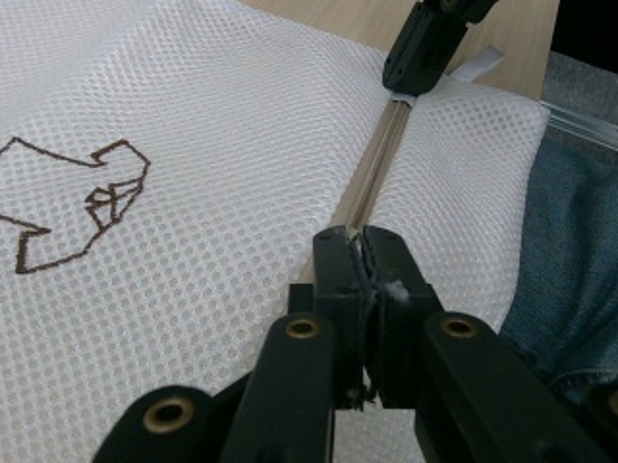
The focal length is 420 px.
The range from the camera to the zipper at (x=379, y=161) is 7.5 inches.
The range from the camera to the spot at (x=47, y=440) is 5.2 inches.
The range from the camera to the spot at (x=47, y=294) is 6.0 inches.
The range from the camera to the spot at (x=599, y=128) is 43.3 inches.
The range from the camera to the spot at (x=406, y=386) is 3.1 inches.
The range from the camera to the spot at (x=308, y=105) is 8.1 inches.
